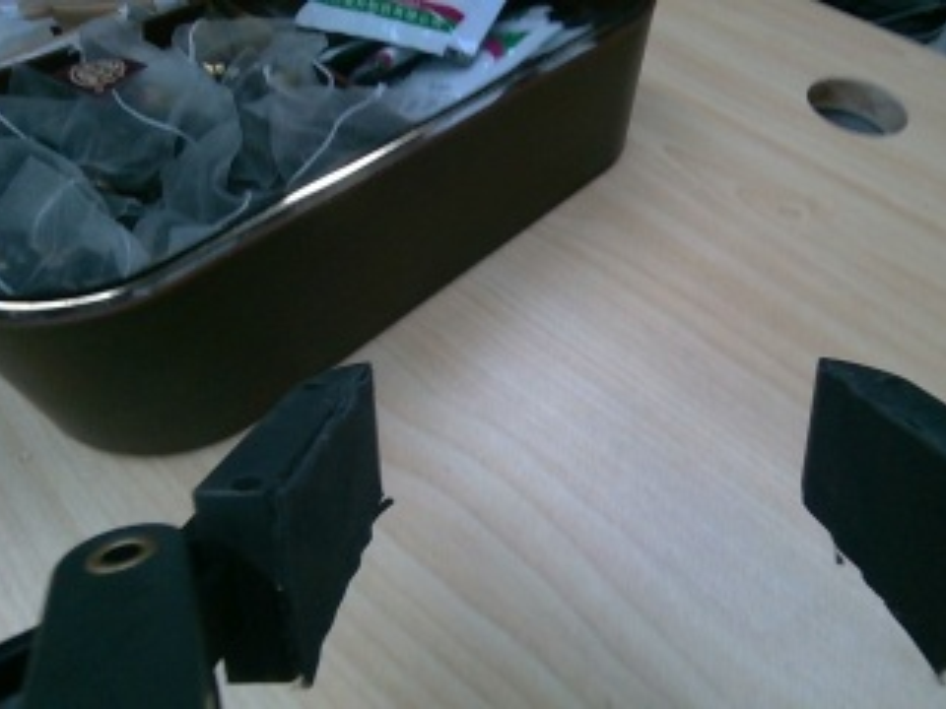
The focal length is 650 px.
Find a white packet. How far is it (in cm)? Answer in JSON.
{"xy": [439, 81], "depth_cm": 22.8}
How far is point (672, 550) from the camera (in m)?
0.180
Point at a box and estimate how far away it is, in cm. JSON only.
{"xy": [152, 361], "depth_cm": 15.4}
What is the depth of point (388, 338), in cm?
21.5
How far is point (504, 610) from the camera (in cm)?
16.7
